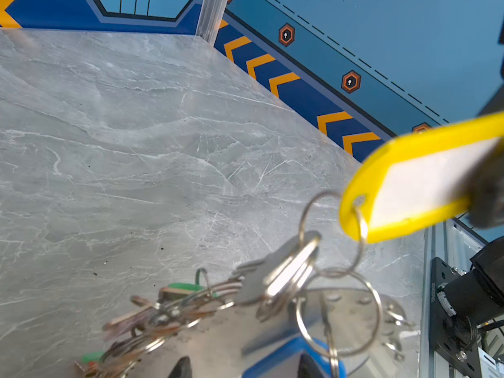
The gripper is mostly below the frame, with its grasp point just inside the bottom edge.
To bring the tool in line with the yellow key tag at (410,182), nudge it right.
